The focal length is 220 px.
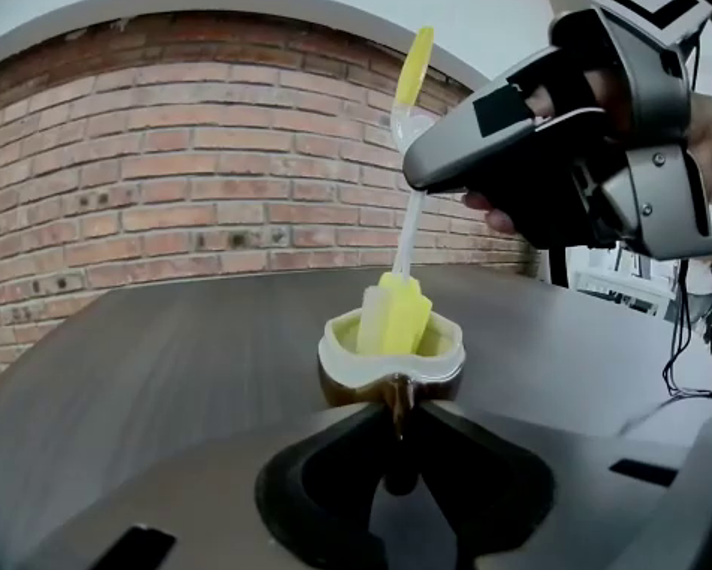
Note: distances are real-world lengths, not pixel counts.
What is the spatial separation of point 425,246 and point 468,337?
1.723 feet

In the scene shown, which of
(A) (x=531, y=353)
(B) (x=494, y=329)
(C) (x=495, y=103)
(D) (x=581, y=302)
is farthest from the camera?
(D) (x=581, y=302)

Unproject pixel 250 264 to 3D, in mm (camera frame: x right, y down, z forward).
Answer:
(-260, -51, 544)

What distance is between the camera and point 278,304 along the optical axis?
374mm

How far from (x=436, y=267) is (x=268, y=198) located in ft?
1.781

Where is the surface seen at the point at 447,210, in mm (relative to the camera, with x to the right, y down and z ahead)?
(321, -272, 735)

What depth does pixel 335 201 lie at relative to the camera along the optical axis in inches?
23.15

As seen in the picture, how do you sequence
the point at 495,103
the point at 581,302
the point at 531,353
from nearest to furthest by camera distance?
the point at 495,103 → the point at 531,353 → the point at 581,302

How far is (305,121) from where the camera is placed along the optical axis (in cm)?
50.2

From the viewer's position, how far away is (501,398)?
0.510 ft

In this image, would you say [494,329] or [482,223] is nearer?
[494,329]

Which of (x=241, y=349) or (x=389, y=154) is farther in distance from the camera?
(x=389, y=154)

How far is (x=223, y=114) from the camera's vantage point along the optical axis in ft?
1.400

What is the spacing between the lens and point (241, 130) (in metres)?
0.455

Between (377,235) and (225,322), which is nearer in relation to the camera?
(225,322)

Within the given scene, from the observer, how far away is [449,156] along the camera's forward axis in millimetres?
93

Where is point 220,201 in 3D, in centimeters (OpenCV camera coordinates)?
(-31.7, -19.1, 48.3)

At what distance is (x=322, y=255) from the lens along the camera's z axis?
61.2 cm

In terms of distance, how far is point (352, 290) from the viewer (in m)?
0.448

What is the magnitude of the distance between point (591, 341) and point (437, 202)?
0.623 metres

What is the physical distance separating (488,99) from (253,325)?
0.330 m

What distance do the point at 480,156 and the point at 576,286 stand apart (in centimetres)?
155.1

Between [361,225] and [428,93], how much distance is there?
1.666 feet
